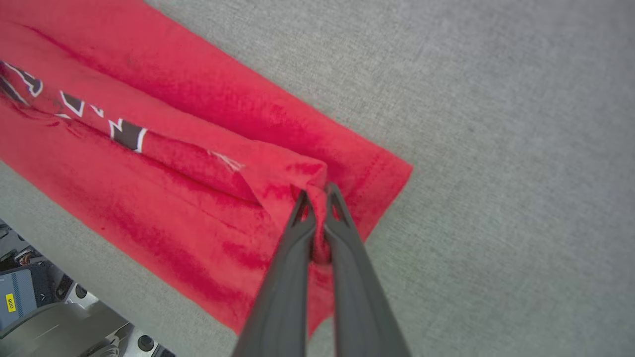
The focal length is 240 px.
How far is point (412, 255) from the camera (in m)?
0.138
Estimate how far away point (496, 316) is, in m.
0.135
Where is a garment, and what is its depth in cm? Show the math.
Location: (172, 149)
Edge pixels: (111, 242), (226, 54)
Span in the image = √((226 − 111)² + (242 − 54)²) = 220 px
Real span ≈ 14.3 cm
Distance from the camera = focal length × real span ÷ span in the image = 240 × 14.3 ÷ 220 = 15.6 cm
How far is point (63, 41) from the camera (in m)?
0.156
